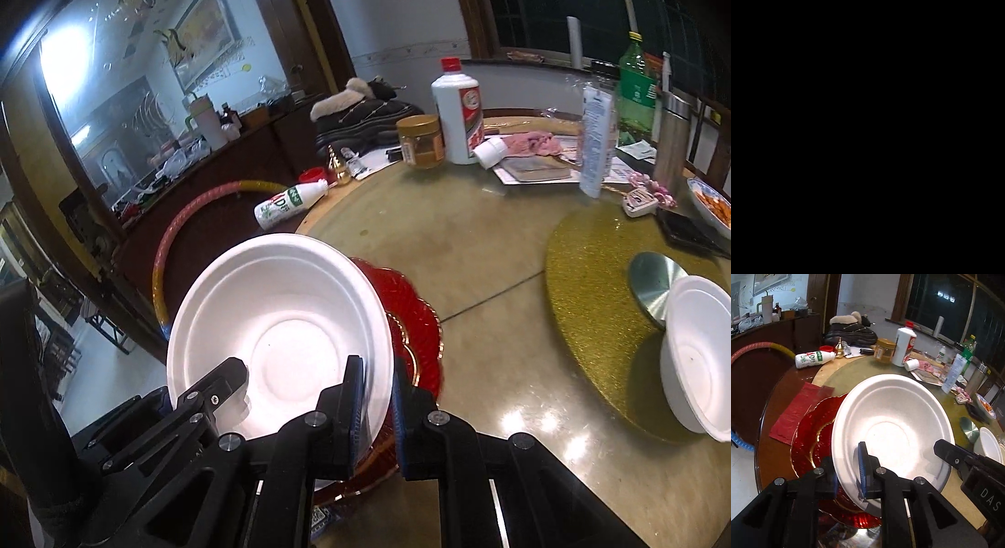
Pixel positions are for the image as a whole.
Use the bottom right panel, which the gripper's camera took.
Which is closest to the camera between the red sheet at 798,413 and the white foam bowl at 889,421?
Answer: the white foam bowl
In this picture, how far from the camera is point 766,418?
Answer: approximately 22.8 cm
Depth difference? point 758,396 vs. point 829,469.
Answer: approximately 67.9 cm
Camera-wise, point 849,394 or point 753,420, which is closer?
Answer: point 849,394
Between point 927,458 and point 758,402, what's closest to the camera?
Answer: point 927,458
